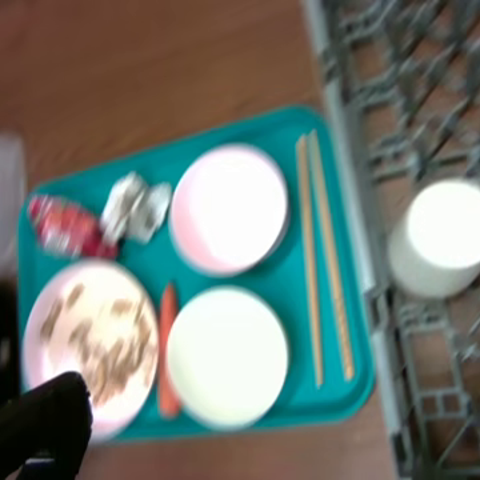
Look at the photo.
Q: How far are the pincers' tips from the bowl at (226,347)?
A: The gap from the gripper tips to the bowl at (226,347) is around 31.0 centimetres.
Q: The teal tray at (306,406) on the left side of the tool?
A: no
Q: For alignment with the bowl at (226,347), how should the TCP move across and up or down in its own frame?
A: In the end effector's frame, pointing the fingers straight at the bowl at (226,347) calls for a shift of 6.2 centimetres left and 18.2 centimetres down.
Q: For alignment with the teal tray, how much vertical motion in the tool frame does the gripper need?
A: The up/down offset of the teal tray from the tool axis, in the gripper's own frame, is 23.8 centimetres down.
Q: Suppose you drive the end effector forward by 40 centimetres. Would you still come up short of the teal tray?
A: no
